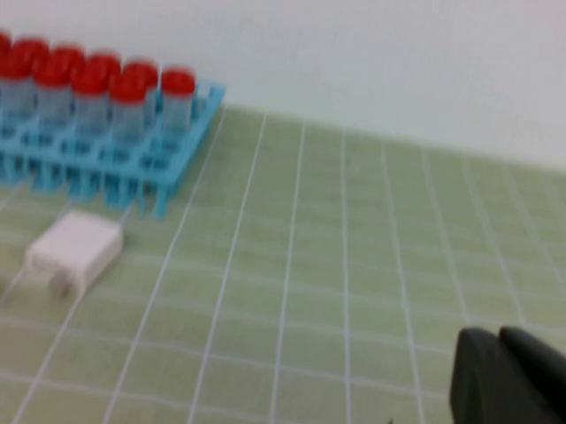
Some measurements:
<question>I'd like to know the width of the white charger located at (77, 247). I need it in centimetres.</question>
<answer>6.1 centimetres.</answer>
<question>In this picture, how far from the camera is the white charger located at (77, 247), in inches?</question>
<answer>14.7 inches.</answer>
